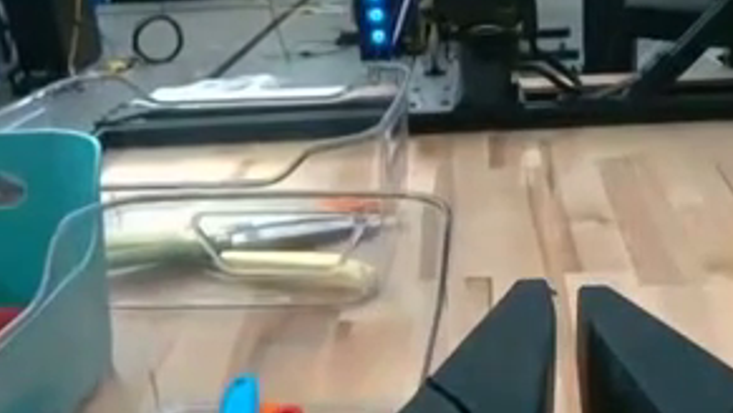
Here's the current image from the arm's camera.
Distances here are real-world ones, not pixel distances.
Tell me the distance between point (x=598, y=366) and point (x=545, y=187). Round it.
=> 53 cm
What's the depth to point (x=8, y=61)? Round it.
=> 361 cm
I want to know how far point (x=595, y=147) is from the camera. Round it.
=> 66 cm
How far back from the lens is point (x=719, y=346)? Round it.
=> 41 cm
How far is point (x=326, y=210) from point (x=8, y=61)? Round it.
=> 341 cm
how far away is point (x=326, y=210) from the camera in this shot
Round it.
=> 58 cm
How far away does point (x=545, y=187) sit from the point where this was shot? Round it.
=> 60 cm
